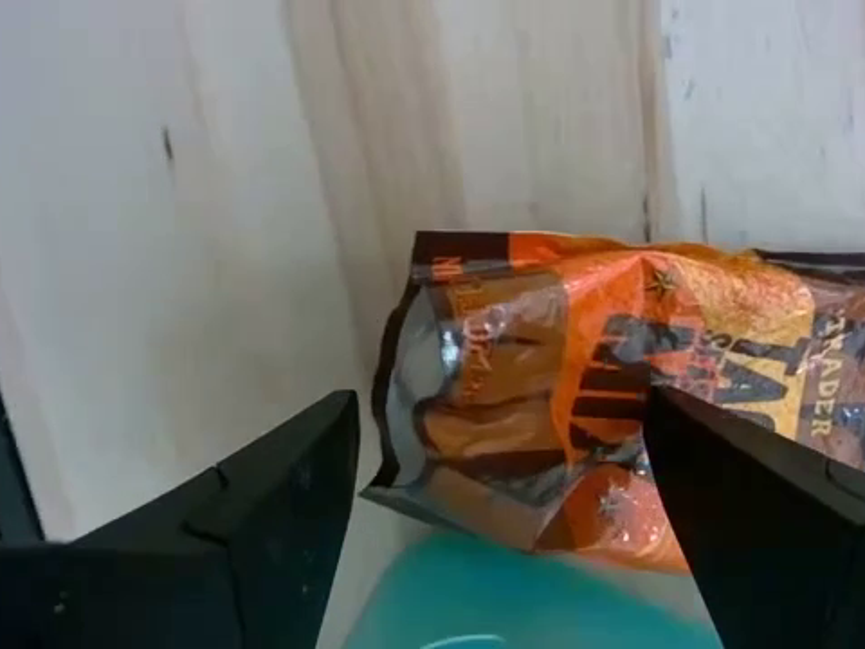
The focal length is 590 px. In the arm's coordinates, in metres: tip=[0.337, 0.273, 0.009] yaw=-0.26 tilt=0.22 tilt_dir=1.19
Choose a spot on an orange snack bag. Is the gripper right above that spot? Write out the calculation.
Orange snack bag: pixel (638, 388)
Going straight down, the gripper lands at: (516, 421)
Error right in the picture: about 0.023 m
Error up in the picture: about 0.005 m
Picture right, in the arm's axes = (cos(yaw), sin(yaw)) = (cos(-0.26), sin(-0.26)) = (0.966, -0.257)
Picture up, in the arm's axes = (-sin(yaw), cos(yaw)) = (0.257, 0.966)
Move = error right * picture right + error up * picture up = 0.023 * (0.966, -0.257) + 0.005 * (0.257, 0.966) = (0.024, -0.001) m
New position = tip + move = (0.337, 0.273) + (0.024, -0.001) = (0.361, 0.272) m
Distance to move = sqrt(0.024^2 + (-0.001)^2) = 0.024 m
Lined up (within 0.02 m)? 0.024 >= 0.02, so no
